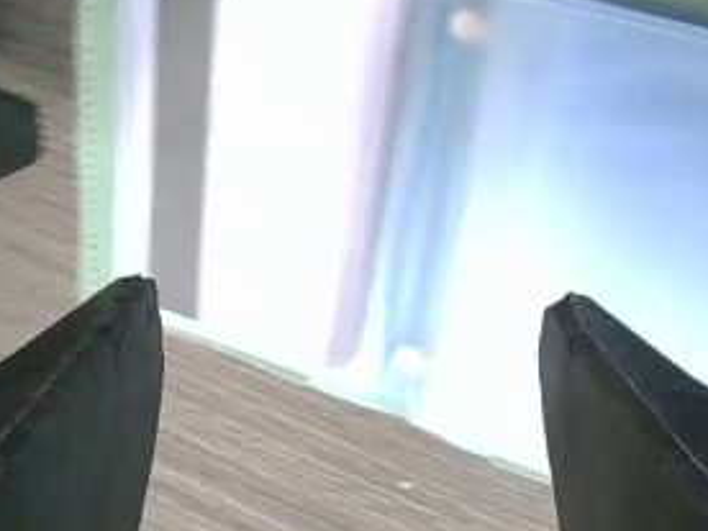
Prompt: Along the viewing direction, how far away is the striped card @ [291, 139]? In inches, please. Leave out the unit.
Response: 8.4

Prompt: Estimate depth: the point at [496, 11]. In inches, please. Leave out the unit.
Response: 7.4

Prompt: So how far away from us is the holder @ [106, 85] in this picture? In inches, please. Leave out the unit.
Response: 9.0

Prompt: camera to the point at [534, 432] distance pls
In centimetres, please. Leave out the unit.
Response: 22.2

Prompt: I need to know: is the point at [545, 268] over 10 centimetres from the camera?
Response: Yes

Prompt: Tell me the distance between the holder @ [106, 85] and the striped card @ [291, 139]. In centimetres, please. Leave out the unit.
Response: 4.3

